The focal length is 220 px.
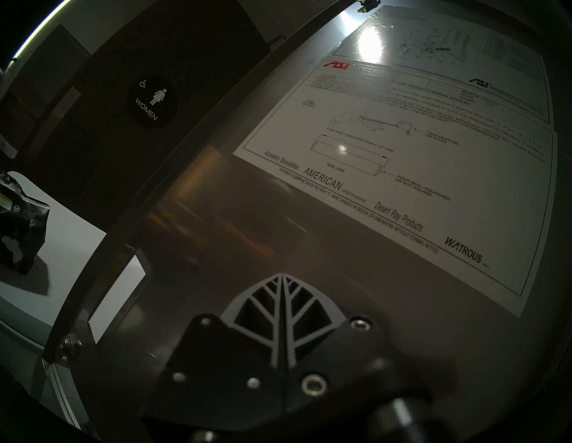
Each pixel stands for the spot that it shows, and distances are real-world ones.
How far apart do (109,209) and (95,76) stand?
0.79m

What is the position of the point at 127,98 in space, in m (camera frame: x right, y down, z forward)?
(-0.892, -0.699, 1.095)

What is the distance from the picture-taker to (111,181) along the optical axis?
3.927 ft

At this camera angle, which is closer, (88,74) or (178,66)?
(88,74)

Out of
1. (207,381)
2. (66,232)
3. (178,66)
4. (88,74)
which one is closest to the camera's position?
(207,381)

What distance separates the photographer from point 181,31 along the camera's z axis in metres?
1.12

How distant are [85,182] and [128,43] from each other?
0.85 meters

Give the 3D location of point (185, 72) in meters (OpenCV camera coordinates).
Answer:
(-0.603, -0.921, 1.234)

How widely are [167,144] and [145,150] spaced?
139 millimetres

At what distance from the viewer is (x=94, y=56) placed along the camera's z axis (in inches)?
35.44

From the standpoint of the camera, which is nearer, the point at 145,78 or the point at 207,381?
the point at 207,381

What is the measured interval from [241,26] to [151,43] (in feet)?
2.10

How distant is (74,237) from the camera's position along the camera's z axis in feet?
1.83

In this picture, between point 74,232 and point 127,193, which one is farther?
point 127,193

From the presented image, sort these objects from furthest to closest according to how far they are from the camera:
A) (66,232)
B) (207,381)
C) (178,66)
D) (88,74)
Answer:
(178,66) > (88,74) > (66,232) > (207,381)

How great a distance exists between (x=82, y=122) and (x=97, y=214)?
55.1 centimetres

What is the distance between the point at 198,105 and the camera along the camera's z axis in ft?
4.46

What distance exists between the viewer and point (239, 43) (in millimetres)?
1370

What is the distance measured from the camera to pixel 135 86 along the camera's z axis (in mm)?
1097

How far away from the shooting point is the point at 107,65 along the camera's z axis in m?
0.96

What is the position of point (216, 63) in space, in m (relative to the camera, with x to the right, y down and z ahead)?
(-0.435, -1.044, 1.325)

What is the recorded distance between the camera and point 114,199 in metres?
1.24

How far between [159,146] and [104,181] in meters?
0.40
